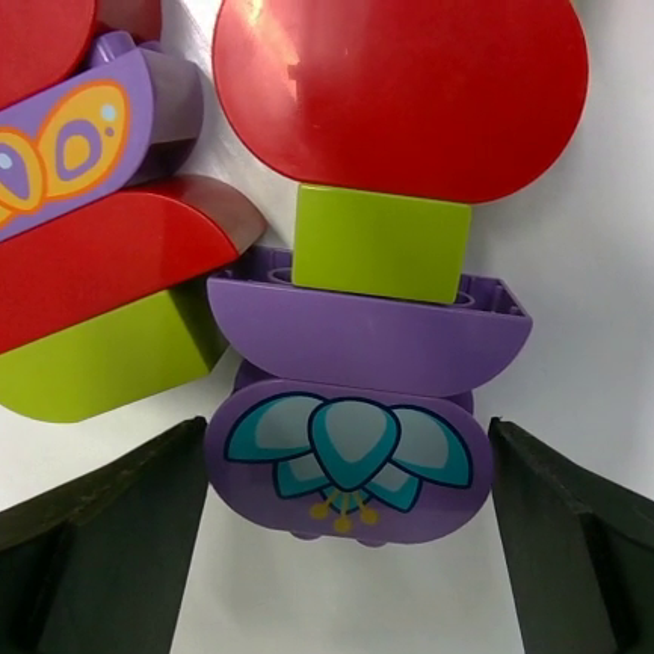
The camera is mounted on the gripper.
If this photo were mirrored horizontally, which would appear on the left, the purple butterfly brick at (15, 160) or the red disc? The red disc
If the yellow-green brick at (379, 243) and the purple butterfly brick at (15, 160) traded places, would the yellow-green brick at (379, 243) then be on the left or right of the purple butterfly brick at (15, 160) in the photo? Left
